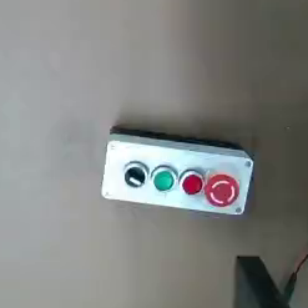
**Question:** camera to the control box at [175, 178] distance pls
**Answer:** 22.2 inches

**Question:** For this image, determine the depth of the spot at pixel [296, 222].
**Answer:** 26.5 inches

**Question:** What distance separates the spot at pixel [74, 51] from the camera?
**Answer:** 23.1 inches

